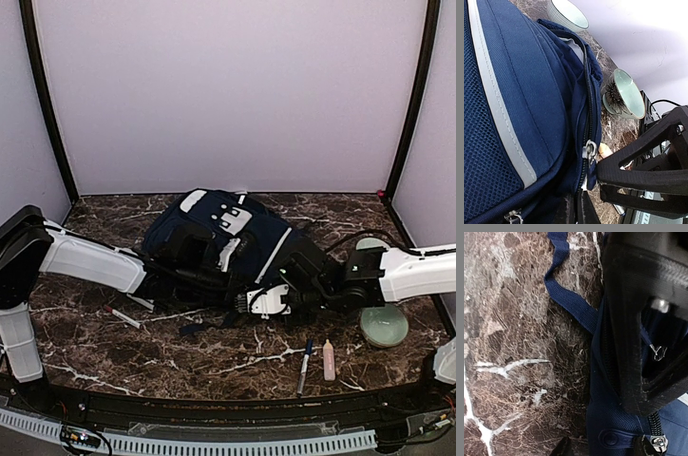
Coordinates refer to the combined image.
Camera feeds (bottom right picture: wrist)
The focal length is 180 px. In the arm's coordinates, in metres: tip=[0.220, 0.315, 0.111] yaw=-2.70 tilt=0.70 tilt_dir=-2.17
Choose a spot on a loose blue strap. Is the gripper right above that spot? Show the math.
Loose blue strap: at (560, 290)
Spot straight below the gripper: (546, 397)
Error right in the picture ≈ 0.015 m
Error up in the picture ≈ 0.106 m
Picture right, in the arm's axes = (cos(yaw), sin(yaw)) = (cos(-2.70), sin(-2.70)) = (-0.904, -0.427)
Picture up, in the arm's axes = (-sin(yaw), cos(yaw)) = (0.427, -0.904)
Move = error right × picture right + error up × picture up = 0.015 × (-0.904, -0.427) + 0.106 × (0.427, -0.904) = (0.032, -0.102) m
Goal = tip + move = (0.220, 0.315) + (0.032, -0.102) = (0.252, 0.213) m
Distance to move = √(0.032² + (-0.102)²) = 0.107 m
Lined up (within 0.02 m)? 0.107 ≥ 0.02, so no
